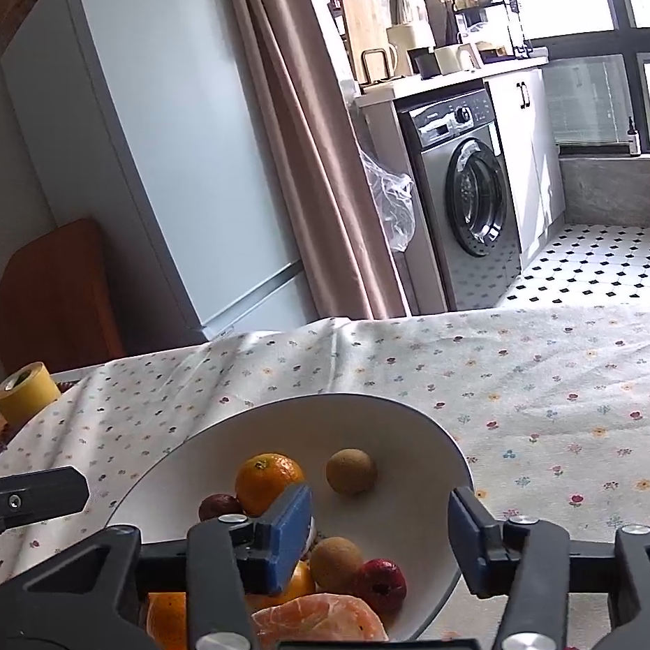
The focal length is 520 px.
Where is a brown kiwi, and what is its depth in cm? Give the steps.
Pixel: (352, 470)
Endpoints: (325, 473), (378, 473)
Size in the image = 378 − 325 = 53 px
Actual size ≈ 2.9 cm
Distance = focal length × actual size / size in the image = 520 × 2.9 / 53 = 28.5 cm
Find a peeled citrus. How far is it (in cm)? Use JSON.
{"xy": [320, 618], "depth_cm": 18.5}
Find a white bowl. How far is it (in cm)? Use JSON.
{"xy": [404, 512], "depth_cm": 25.4}
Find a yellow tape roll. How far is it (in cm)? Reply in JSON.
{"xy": [26, 393], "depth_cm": 48.3}
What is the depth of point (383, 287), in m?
1.358
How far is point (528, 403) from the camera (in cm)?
31.7
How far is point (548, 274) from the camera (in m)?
2.089
